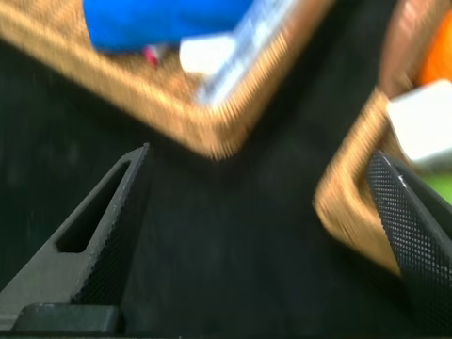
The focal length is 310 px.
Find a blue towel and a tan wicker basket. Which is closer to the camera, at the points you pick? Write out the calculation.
Blue towel: pixel (129, 24), depth ≈ 26.3 cm
Tan wicker basket: pixel (152, 92), depth ≈ 21.8 cm
Compare the depths: 21.8 < 26.3
Answer: tan wicker basket
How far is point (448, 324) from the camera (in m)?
0.078
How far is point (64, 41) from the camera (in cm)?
23.3
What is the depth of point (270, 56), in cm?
23.1
